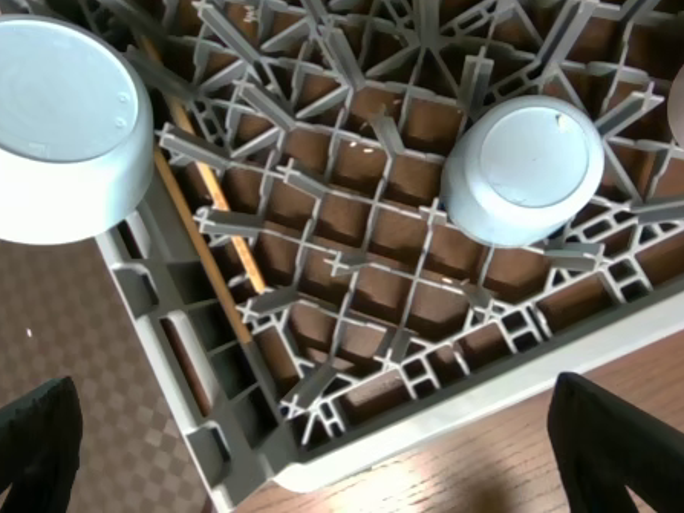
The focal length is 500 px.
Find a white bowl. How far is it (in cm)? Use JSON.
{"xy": [28, 130], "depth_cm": 22.2}
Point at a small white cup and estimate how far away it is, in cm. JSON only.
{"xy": [525, 163], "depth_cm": 21.0}
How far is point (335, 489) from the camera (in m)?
0.333
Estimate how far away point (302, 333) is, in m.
0.340
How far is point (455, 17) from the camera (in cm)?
30.8
